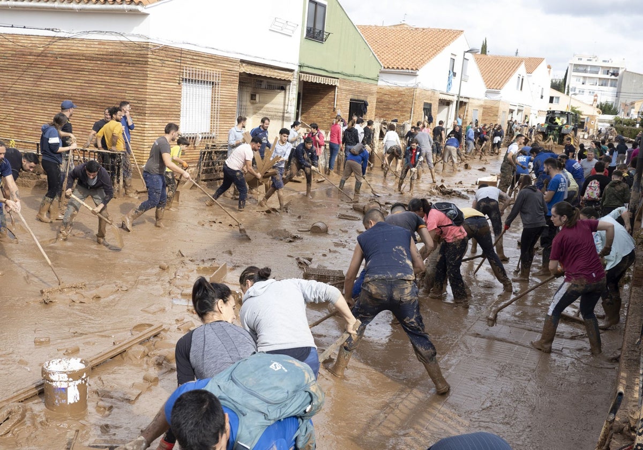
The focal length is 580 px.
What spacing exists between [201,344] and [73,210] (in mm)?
6015

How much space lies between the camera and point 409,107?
27.5 metres

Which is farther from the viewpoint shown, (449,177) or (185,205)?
(449,177)

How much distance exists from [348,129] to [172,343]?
11.8 metres

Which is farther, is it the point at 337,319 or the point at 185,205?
the point at 185,205

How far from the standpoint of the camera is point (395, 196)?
15766 mm

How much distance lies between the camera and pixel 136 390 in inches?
189

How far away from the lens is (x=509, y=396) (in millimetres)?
5504

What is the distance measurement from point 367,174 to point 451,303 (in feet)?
39.4

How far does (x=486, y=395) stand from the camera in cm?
547

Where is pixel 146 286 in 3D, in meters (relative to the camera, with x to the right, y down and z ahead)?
(-2.16, 0.76, 7.18)

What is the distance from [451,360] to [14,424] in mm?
4125

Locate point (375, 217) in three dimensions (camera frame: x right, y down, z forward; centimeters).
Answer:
(52, -7, 553)

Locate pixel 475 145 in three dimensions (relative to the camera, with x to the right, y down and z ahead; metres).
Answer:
(8.05, -4.16, 30.50)

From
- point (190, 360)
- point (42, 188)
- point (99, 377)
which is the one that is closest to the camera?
point (190, 360)

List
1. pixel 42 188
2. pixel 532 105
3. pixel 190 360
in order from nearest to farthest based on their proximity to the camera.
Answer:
pixel 190 360, pixel 42 188, pixel 532 105

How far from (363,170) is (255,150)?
462cm

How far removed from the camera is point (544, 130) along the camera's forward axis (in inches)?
1340

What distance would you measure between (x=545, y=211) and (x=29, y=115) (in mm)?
11593

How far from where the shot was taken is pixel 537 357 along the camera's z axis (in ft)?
21.2

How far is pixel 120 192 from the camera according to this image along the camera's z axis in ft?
37.5

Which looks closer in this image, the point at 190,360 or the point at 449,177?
the point at 190,360

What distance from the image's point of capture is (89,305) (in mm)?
6445
